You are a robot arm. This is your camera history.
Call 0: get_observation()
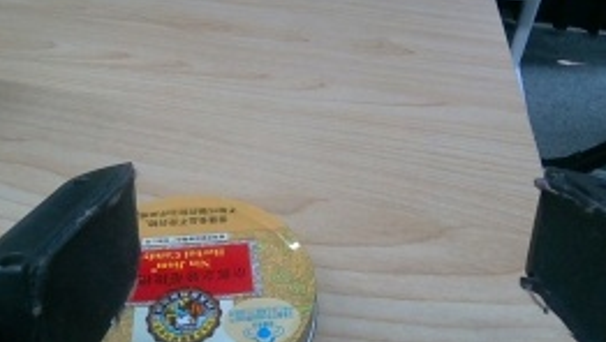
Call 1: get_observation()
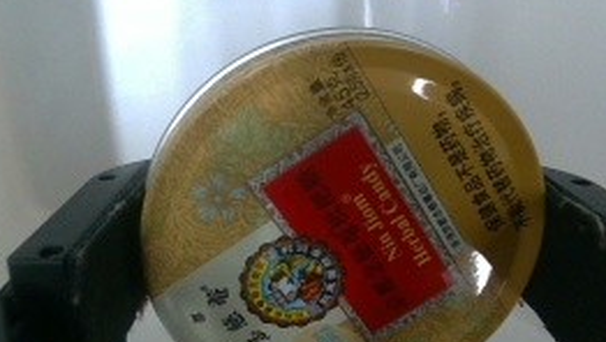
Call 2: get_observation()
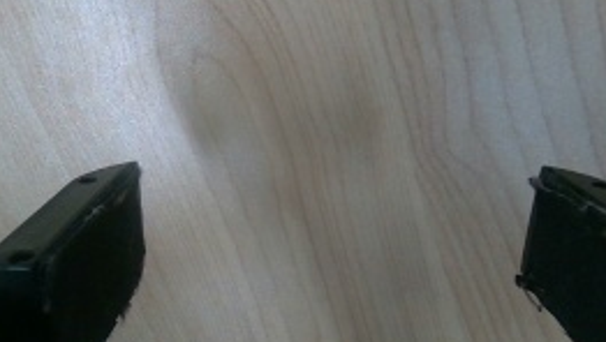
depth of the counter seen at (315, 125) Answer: 13.7 centimeters
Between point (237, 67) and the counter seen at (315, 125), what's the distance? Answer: 2.6 centimeters
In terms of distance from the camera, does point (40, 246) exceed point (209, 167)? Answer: no
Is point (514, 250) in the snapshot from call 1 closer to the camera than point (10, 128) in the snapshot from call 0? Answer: yes
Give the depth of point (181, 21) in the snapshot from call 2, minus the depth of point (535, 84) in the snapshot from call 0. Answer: -157.2 centimeters
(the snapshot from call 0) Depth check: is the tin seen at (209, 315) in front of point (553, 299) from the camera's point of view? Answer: no
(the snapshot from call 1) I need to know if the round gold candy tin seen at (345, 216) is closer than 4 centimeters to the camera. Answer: no
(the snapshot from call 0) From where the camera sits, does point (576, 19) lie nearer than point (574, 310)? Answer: no
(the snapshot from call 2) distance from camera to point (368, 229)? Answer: 14.8 centimeters
